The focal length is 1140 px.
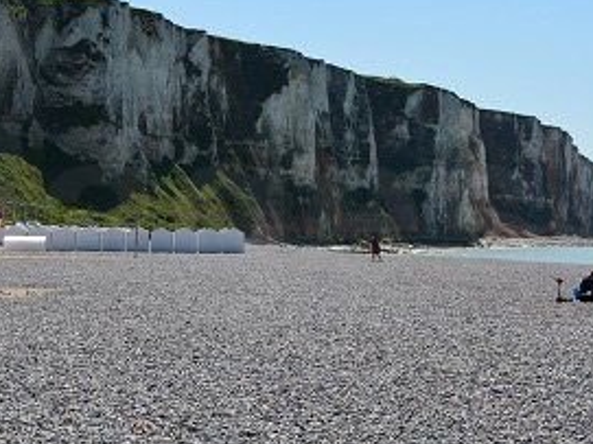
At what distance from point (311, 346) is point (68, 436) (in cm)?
868

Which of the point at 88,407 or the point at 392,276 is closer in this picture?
the point at 88,407

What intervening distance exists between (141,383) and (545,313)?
1559 centimetres

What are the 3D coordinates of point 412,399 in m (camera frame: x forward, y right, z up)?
(14.15, 1.43, -2.19)

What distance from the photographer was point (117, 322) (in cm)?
2427

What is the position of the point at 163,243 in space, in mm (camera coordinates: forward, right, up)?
(77409, -9020, -1486)

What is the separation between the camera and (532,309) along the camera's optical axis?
3001 centimetres

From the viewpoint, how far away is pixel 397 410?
13327 millimetres

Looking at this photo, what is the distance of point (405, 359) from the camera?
60.0ft

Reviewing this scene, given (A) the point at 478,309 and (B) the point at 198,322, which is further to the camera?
(A) the point at 478,309

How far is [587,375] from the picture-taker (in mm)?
16514

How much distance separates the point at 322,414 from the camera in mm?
12955

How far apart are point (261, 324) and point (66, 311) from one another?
5.48 metres

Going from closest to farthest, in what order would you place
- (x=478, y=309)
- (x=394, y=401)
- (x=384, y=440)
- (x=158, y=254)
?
(x=384, y=440) < (x=394, y=401) < (x=478, y=309) < (x=158, y=254)

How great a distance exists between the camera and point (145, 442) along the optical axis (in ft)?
37.1

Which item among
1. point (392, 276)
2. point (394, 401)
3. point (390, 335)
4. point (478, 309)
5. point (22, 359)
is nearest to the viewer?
point (394, 401)

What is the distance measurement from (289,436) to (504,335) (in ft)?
38.0

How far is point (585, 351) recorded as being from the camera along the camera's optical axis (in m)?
19.7

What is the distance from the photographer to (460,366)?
17441 millimetres

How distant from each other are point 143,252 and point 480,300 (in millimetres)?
46548

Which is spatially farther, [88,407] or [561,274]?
[561,274]

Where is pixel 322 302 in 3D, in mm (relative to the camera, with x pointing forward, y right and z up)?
(31290, 718, -2215)

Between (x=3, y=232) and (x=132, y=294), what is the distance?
46477mm
